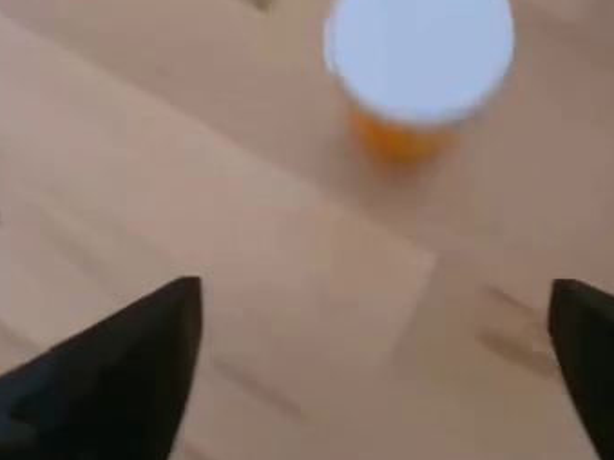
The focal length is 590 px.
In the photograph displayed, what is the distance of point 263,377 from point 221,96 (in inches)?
3.82

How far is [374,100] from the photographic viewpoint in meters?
0.13

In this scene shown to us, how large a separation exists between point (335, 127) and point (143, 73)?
0.236 ft

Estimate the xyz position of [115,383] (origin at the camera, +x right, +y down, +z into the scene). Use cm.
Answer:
(-2.3, 1.8, 7.2)

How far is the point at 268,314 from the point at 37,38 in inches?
5.18

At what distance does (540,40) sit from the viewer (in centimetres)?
19.8

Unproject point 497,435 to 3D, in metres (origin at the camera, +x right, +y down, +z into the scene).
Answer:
(0.060, 0.065, 0.186)

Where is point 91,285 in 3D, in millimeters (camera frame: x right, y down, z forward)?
(-73, 19, 202)

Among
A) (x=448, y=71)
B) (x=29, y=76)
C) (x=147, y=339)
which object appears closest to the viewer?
(x=147, y=339)

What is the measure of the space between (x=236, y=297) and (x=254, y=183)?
0.128 feet

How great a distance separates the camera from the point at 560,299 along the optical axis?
101 mm

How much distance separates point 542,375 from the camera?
0.612 feet

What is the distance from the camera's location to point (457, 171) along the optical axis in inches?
7.70

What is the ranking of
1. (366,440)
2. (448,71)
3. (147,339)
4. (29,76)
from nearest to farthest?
(147,339) → (448,71) → (366,440) → (29,76)

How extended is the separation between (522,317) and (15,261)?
0.17 meters

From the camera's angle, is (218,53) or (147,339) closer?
(147,339)

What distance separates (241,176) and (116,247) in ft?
0.16

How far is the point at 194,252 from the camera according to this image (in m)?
0.20

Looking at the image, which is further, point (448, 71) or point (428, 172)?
point (428, 172)

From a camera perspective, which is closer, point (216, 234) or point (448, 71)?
point (448, 71)

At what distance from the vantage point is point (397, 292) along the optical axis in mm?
193

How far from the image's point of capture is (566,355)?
99mm

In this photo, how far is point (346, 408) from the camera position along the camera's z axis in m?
0.19
